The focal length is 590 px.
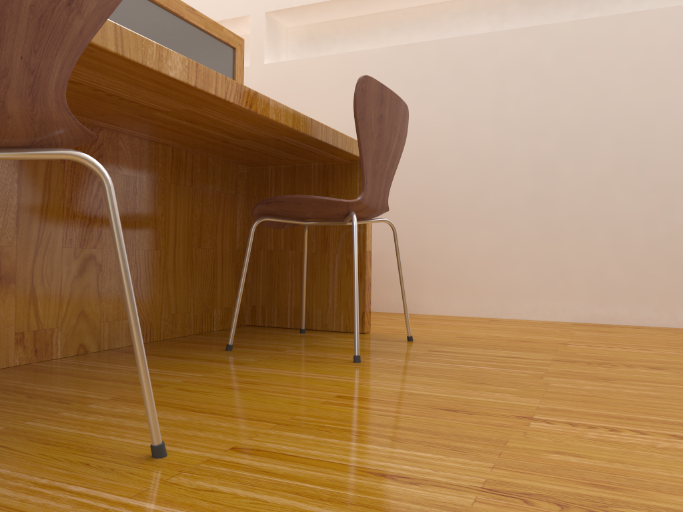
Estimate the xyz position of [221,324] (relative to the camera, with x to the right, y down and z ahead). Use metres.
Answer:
(-0.39, 0.23, 1.95)

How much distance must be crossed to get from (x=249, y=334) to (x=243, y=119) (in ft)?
2.46

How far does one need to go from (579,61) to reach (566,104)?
0.17 meters

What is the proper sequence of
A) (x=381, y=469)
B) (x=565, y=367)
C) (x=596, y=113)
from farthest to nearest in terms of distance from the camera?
(x=596, y=113), (x=565, y=367), (x=381, y=469)

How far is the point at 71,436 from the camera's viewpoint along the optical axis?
79 cm

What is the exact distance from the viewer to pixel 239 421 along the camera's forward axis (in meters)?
0.87

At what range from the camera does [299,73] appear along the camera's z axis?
2875 mm

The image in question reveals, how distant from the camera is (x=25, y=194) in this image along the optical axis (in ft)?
4.22

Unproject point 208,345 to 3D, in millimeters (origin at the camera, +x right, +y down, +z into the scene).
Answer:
(-364, 243, 1617)

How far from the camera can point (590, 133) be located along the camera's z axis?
2.34 metres

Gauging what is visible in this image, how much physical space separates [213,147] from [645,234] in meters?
1.64

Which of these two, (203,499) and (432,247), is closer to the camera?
(203,499)

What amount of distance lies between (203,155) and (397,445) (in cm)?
132

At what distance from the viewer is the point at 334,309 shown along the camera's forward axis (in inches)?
76.5

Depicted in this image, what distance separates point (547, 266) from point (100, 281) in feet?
5.60

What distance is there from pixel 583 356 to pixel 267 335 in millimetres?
913

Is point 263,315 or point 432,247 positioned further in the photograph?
point 432,247

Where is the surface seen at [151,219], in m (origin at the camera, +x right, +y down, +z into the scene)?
(-0.53, -0.10, 1.64)

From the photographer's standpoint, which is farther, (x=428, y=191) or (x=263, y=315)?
(x=428, y=191)

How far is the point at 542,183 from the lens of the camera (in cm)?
241

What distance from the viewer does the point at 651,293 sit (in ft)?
7.36

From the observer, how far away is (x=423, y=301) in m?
2.61

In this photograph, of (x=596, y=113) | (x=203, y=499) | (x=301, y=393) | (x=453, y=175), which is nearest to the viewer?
(x=203, y=499)
